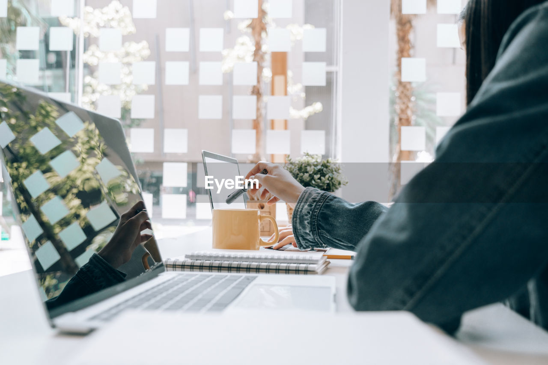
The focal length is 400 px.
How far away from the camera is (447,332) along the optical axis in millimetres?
385

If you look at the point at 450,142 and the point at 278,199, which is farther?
the point at 278,199

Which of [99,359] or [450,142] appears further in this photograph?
[450,142]

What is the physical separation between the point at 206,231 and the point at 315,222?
907 millimetres

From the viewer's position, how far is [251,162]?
6.66 ft

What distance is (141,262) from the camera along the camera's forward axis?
23.8 inches

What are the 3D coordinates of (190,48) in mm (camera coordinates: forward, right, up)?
(2072, -429, 689)

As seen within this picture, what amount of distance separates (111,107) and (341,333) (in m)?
2.06

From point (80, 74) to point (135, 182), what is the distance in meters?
1.66

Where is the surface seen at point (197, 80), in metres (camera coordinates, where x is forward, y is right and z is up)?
(2.07, -0.40, 0.52)

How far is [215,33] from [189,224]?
99 cm

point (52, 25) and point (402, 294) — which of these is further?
point (52, 25)

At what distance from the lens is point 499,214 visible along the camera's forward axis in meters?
0.36

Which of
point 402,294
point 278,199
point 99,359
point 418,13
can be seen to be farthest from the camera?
point 418,13

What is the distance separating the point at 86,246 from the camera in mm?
521

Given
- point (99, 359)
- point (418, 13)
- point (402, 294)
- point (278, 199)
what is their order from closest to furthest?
point (99, 359) < point (402, 294) < point (278, 199) < point (418, 13)

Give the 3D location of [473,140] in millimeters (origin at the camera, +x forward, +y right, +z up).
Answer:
(383, 190, 40)

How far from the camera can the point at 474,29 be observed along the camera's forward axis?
1.90 ft

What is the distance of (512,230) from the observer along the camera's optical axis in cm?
36

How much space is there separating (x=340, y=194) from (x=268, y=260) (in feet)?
3.95

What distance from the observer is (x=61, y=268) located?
469mm

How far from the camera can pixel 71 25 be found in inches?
80.2

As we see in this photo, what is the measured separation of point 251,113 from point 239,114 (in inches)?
2.4
